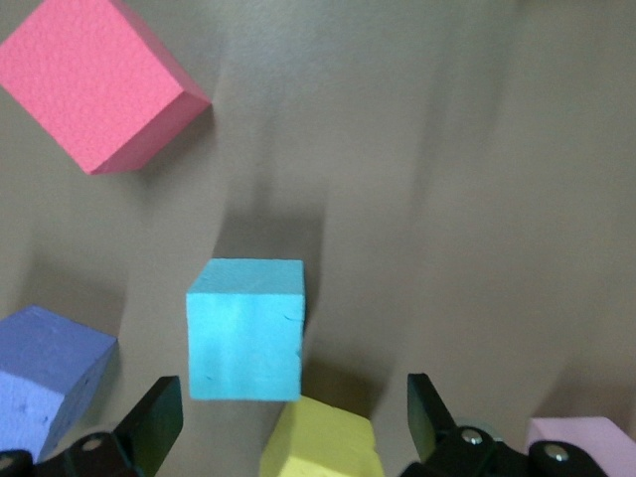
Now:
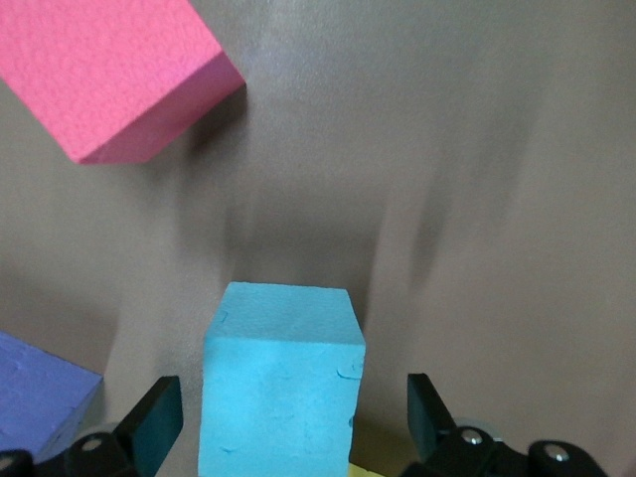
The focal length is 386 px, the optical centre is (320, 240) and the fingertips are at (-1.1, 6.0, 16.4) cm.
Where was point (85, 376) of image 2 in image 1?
[104, 338]
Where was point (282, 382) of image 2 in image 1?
[245, 325]
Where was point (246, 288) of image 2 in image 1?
[222, 262]
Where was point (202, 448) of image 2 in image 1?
[191, 376]
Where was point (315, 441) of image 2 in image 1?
[273, 368]
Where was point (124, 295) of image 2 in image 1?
[130, 273]
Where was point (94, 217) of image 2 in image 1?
[103, 213]
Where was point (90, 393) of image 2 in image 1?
[109, 350]
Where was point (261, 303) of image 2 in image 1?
[232, 272]
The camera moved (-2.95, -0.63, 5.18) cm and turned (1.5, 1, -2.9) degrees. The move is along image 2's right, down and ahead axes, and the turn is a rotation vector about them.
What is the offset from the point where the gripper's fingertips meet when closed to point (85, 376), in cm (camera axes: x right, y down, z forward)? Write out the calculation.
In image 1: (104, 338)
Lens distortion: small
Corrected for the turn = (104, 338) rotated by (-1.5, -1, 2.9) degrees = (89, 338)
Parallax in y = 338 − 376 = -38 px
Pixels from centre = 338 − 240 = 98 px
Depth = (focal length × move down − pixels from centre × move ahead) / parallax = (386 × (-0.63) − 98 × 5.18) / (-38) = (-243.18 − 507.64) / (-38) = -750.82 / (-38) = 19.8 cm
Right of the camera ≈ -12.2 cm
Down from the camera ≈ 7.1 cm
From the fingertips = (right, down, depth) − fingertips = (-12.2, 7.1, 19.8) − (-1.1, 6.0, 16.4) = (-11.1, 1.1, 3.4) cm
Between the fingers? no
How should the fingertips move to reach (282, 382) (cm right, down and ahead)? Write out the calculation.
In image 1: (245, 325)
Lens distortion: small
Corrected for the turn = (245, 325) rotated by (-1.5, -1, 2.9) degrees = (233, 332)
Parallax in y = 332 − 382 = -50 px
Pixels from centre = 332 − 240 = 92 px
Depth = (focal length × move down − pixels from centre × move ahead) / parallax = (386 × (-0.63) − 92 × 5.18) / (-50) = (-243.18 − 476.56) / (-50) = -719.74 / (-50) = 14.4 cm
Right of the camera = (x − centre x) × depth / focal length = (282 − 320) × 14.4 / 386 = -1.4 cm
Down from the camera = (y − centre y) × depth / focal length = (382 − 240) × 14.4 / 386 = 5.3 cm
From the fingertips = (right, down, depth) − fingertips = (-1.4, 5.3, 14.4) − (-1.1, 6.0, 16.4) = (-0.3, -0.7, -2.0) cm
Between the fingers? yes
